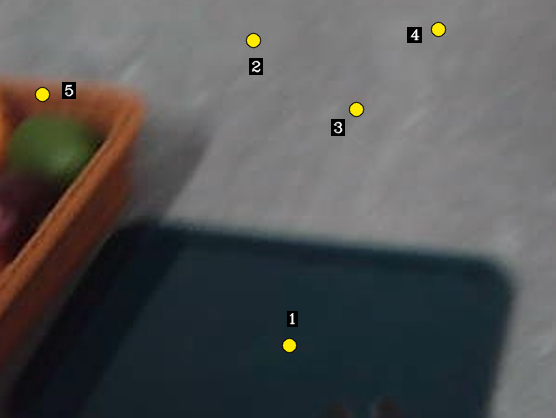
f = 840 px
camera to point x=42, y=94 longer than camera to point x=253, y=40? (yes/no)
No

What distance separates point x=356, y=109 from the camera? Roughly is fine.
Approximately 0.62 m

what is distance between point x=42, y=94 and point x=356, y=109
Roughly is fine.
Approximately 0.22 m

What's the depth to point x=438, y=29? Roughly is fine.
Approximately 0.67 m

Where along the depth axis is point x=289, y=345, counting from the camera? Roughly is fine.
Approximately 0.48 m

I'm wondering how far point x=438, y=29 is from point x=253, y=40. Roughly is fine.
Approximately 0.16 m

